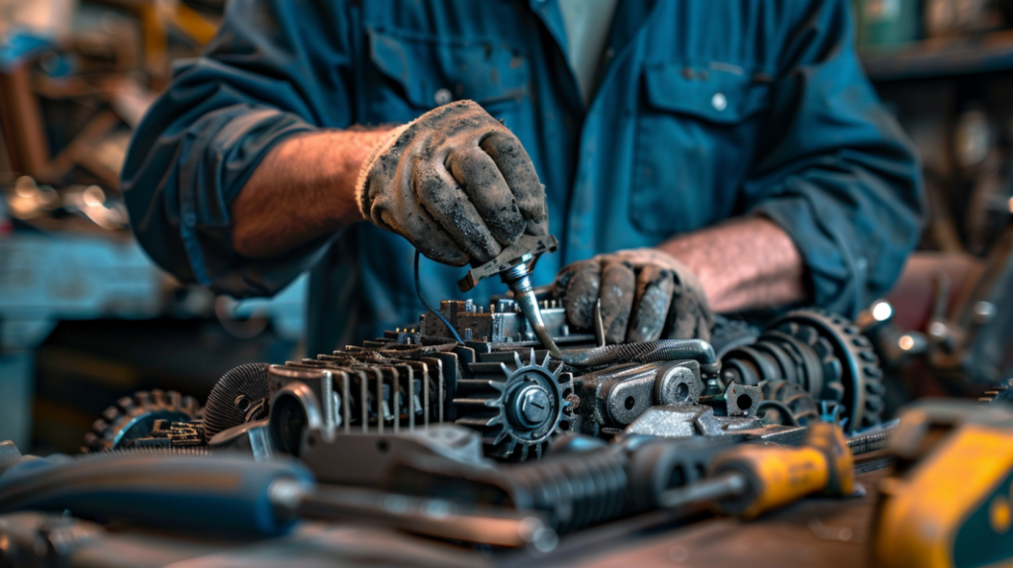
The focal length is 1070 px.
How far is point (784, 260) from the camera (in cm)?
114.9
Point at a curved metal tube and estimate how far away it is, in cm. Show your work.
Position in the image: (647, 353)
Opposite edges: (554, 355), (714, 353)
Size in the image = √((714 − 554)² + (355 − 353)²) = 160 px
Actual size ≈ 11.1 cm
Distance = focal length × actual size ÷ size in the image = 1070 × 11.1 ÷ 160 = 74.2 cm
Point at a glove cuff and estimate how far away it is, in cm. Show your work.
Position in the image: (369, 167)
Opposite edges: (359, 211), (413, 121)
Size in the image = √((413 − 359)² + (211 − 121)²) = 105 px
Actual size ≈ 7.8 cm
Distance = focal length × actual size ÷ size in the image = 1070 × 7.8 ÷ 105 = 79.5 cm
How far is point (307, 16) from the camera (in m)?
1.11
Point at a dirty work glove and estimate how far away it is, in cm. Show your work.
Position in the image: (453, 185)
Opposite edges: (362, 169), (544, 204)
Size in the image = √((544 − 362)² + (204 − 169)²) = 185 px
Actual size ≈ 13.2 cm
Distance = focal length × actual size ÷ size in the image = 1070 × 13.2 ÷ 185 = 76.3 cm
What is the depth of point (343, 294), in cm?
117.7
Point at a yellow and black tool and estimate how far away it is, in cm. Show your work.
Position in the image: (772, 475)
Opposite edges: (663, 504), (851, 454)
Size in the image = √((851 − 663)² + (504 − 454)²) = 195 px
Actual size ≈ 9.7 cm
Distance = focal length × actual size ÷ size in the image = 1070 × 9.7 ÷ 195 = 53.2 cm
